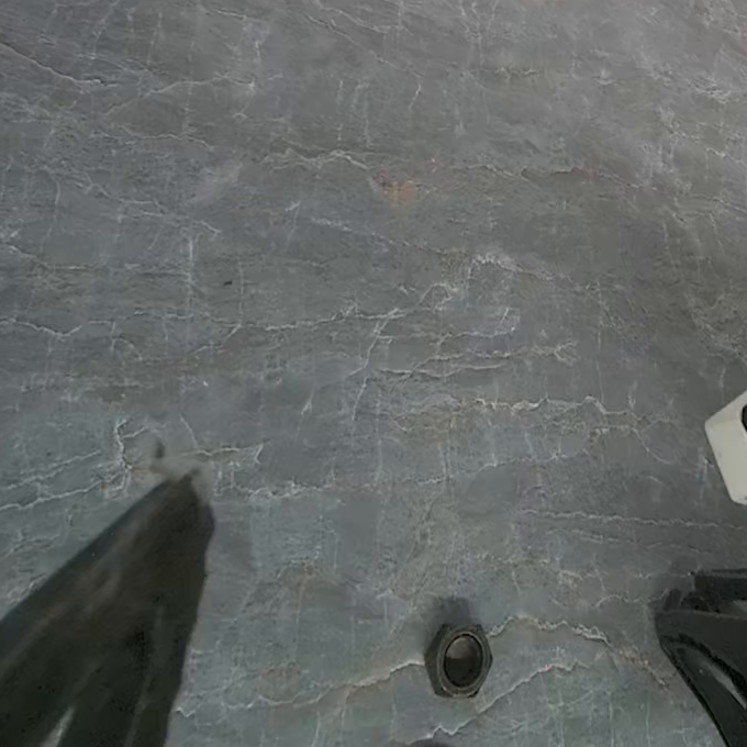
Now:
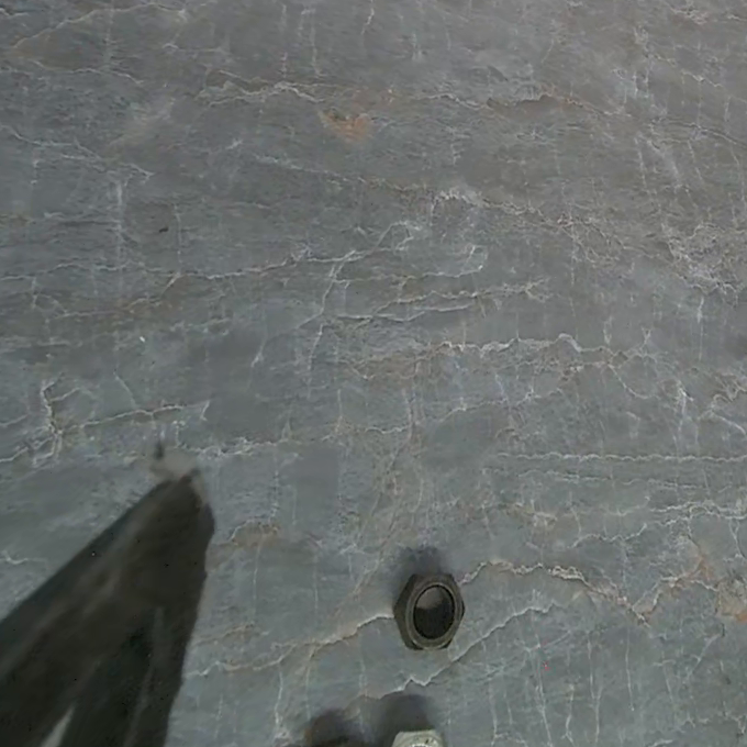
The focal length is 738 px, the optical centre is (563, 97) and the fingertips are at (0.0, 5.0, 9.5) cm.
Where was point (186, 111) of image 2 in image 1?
[251, 175]
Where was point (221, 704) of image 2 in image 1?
[262, 738]
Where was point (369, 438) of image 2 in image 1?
[406, 489]
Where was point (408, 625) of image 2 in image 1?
[439, 673]
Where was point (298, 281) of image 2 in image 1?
[345, 335]
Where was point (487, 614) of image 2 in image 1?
[512, 668]
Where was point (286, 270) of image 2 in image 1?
[335, 325]
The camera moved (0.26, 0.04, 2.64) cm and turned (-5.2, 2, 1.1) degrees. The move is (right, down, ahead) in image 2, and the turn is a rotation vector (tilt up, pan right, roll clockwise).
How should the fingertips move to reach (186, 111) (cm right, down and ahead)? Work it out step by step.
Same point in image 1: (251, 175)
Lens distortion: small
Corrected for the turn = (251, 175) rotated by (5.2, -2, -1.1) degrees = (223, 115)
Disparity in x = 223 - 186 = 37 px
Pixels from centre = 223 - 563 = -340 px
Depth = (focal length · move right - pixels from centre · move ahead) / disparity = (738 · 0.26 - (-340) · 2.64) / 37 = (191.88 - (-897.6)) / 37 = 1089.48 / 37 = 29.4 cm
Right of the camera = (x - centre x) · depth / focal length = (186 - 563) · 29.4 / 738 = -15.0 cm
Down from the camera = (y - centre y) · depth / focal length = (111 - 97) · 29.4 / 738 = 0.6 cm
From the fingertips = (right, down, depth) - fingertips = (-15.0, 0.6, 29.4) - (0.0, 5.0, 9.5) = (-15.0, -4.4, 19.9) cm
Between the fingers? no
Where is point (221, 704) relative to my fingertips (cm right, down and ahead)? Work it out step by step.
Same point in image 1: (262, 738)
Lens distortion: small
Corrected for the turn = (262, 738) rotated by (5.2, -2, -1.1) degrees = (265, 642)
Disparity in y = 642 - 704 = -62 px
Pixels from centre = 642 - 97 = 545 px
Depth = (focal length · move down - pixels from centre · move ahead) / disparity = (738 · 0.04 - 545 · 2.64) / (-62) = (29.52 - 1438.8) / (-62) = -1409.28 / (-62) = 22.7 cm
Right of the camera ≈ -10.6 cm
Down from the camera ≈ 17.6 cm
From the fingertips = (right, down, depth) - fingertips = (-10.6, 17.6, 22.7) - (0.0, 5.0, 9.5) = (-10.6, 12.6, 13.2) cm
Between the fingers? no
